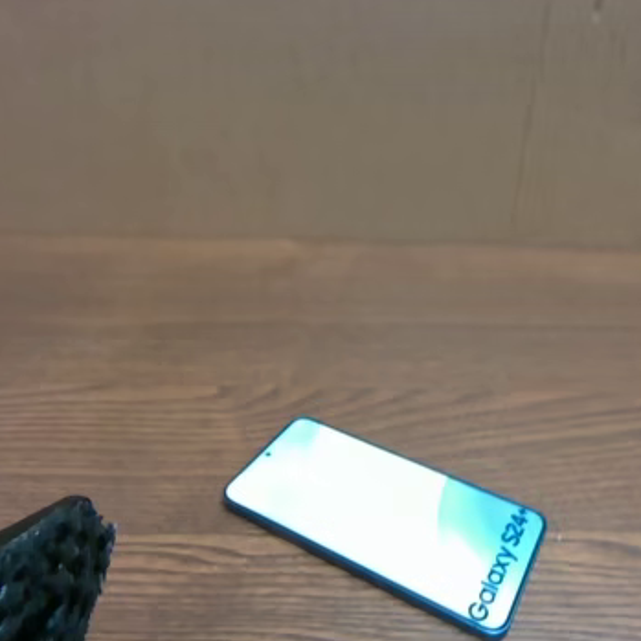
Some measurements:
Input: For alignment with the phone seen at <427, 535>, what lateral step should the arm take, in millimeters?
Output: Right 16 mm
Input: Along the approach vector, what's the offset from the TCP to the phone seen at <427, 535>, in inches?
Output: Around 5.6 in
